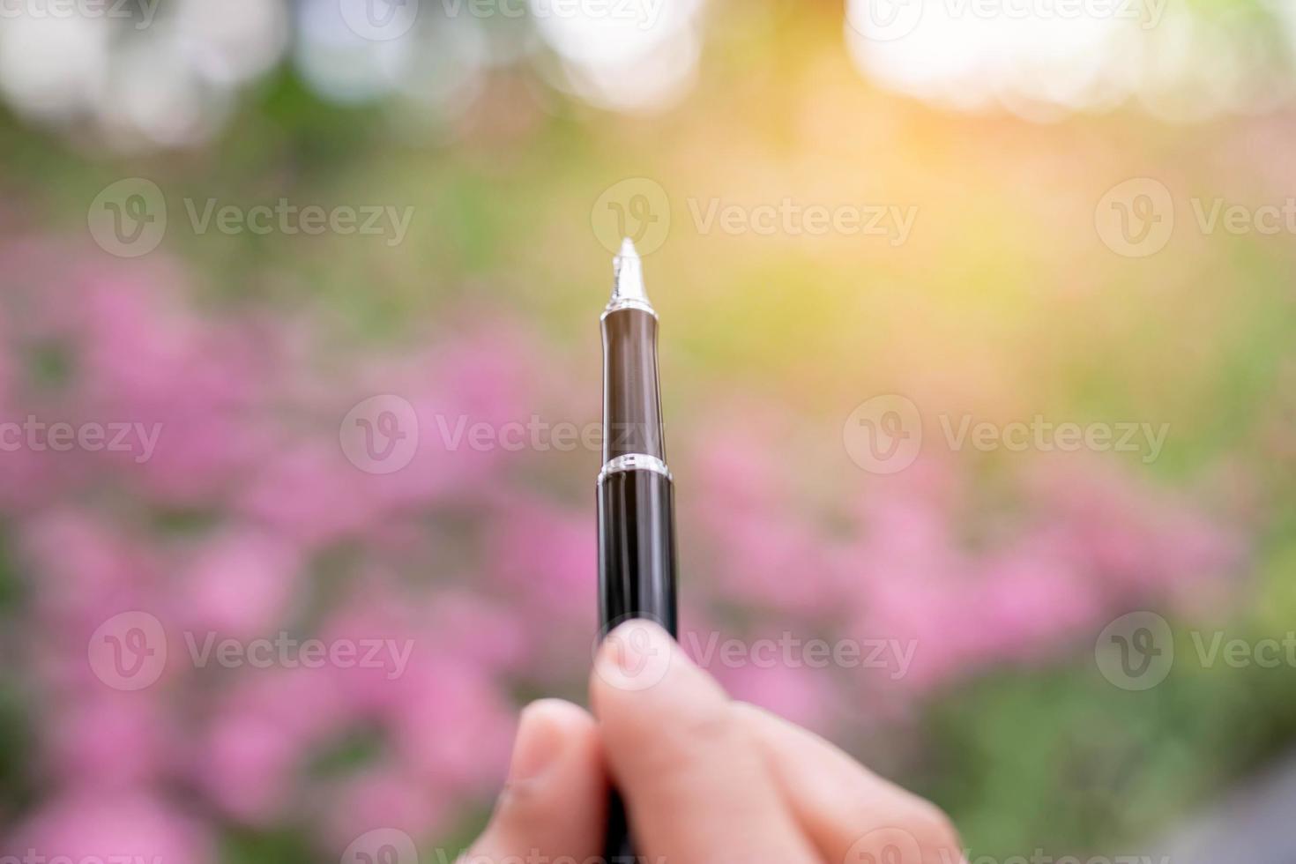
From the viewpoint of this photo, the pen barrel located at column 636, row 549 is 9.4 inches away.
A straight line from the pen barrel located at column 636, row 549 to pixel column 9, row 603 would be 6.9 inches long.
Of pixel column 397, row 624 and pixel column 577, row 738, the one farther from the camera is pixel column 397, row 624.
From where the picture was taken, pixel column 338, row 616 is about 13.8 inches away.
The photo places pixel column 9, row 603 at a depth of 13.4 inches.
